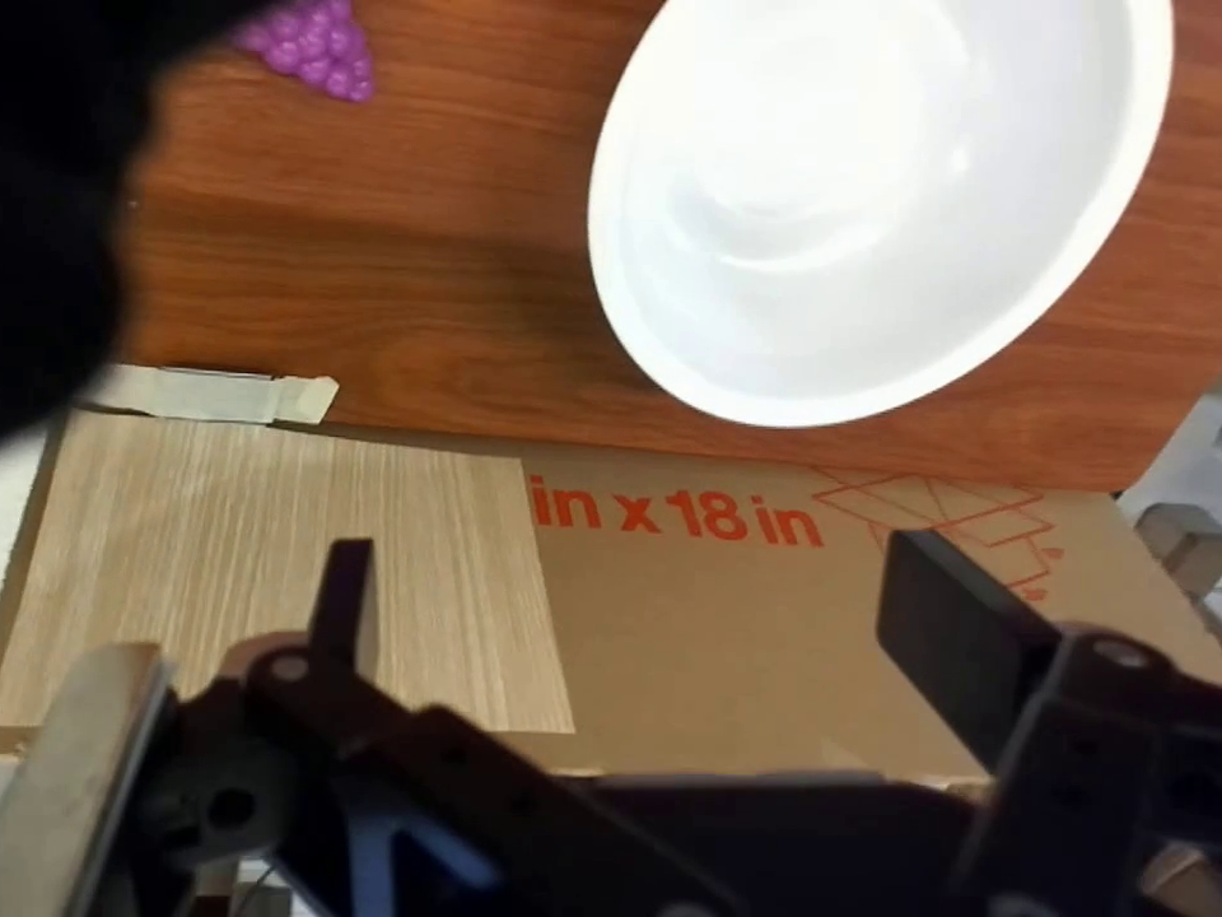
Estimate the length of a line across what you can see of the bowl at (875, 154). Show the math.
Actual size ~ 19.4 cm
Opposite edges: (588, 213), (1120, 213)
Apparent size = 1120 - 588 = 532 px
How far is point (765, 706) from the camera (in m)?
0.388
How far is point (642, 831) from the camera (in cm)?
8.0
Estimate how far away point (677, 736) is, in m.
0.370
